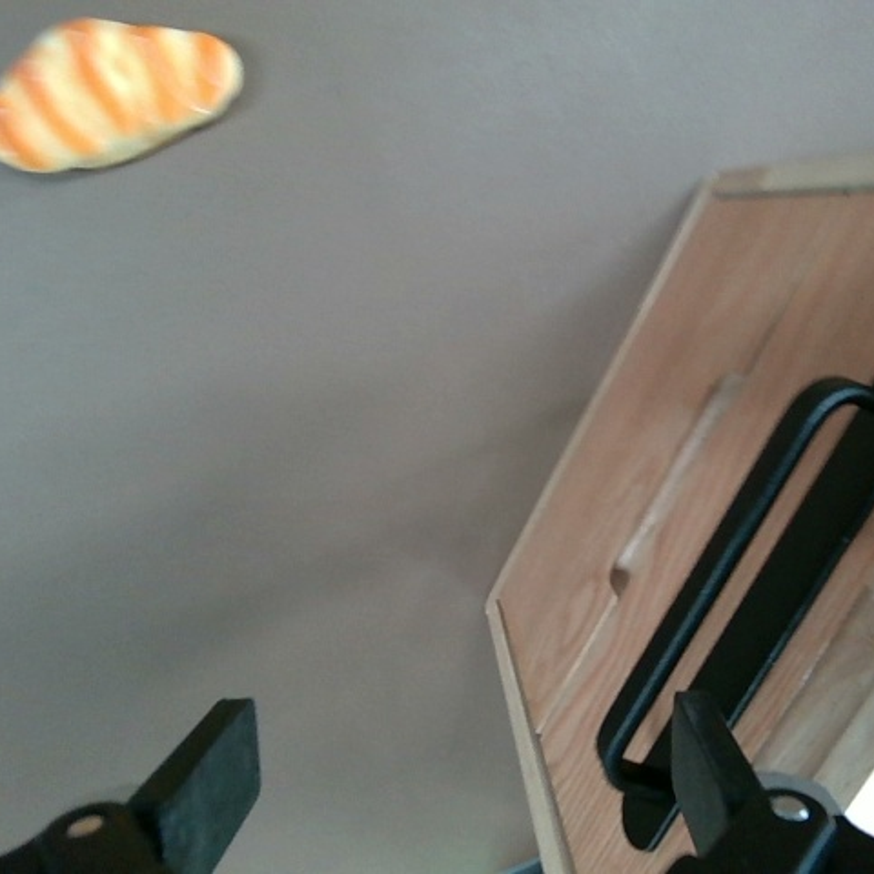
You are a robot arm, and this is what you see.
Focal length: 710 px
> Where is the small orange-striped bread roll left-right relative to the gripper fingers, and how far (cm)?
Left: 19.9 centimeters
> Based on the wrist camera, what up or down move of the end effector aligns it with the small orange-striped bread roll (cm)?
Up: 19.9 centimeters
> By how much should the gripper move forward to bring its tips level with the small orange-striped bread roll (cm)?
Approx. 23.3 centimeters
